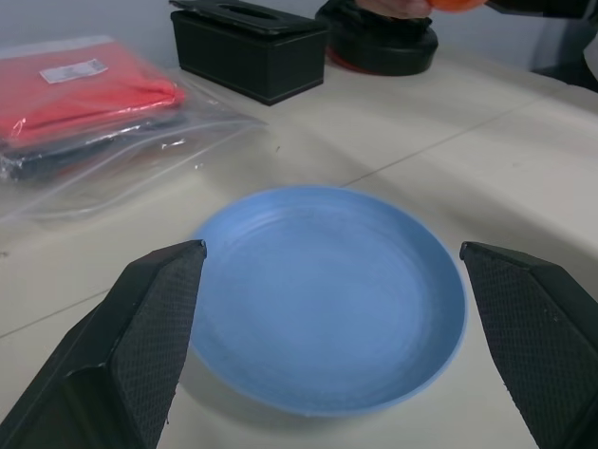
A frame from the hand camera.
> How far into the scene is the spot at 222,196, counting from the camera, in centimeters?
About 34.2 centimeters.
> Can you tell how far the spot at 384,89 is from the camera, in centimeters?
56.9 centimeters, roughly.
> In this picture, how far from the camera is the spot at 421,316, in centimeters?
Around 24.3 centimeters.
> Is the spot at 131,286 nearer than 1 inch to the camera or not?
No.
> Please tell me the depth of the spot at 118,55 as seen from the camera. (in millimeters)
The spot at 118,55 sits about 432 millimeters away.
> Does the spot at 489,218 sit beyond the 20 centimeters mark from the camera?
Yes.
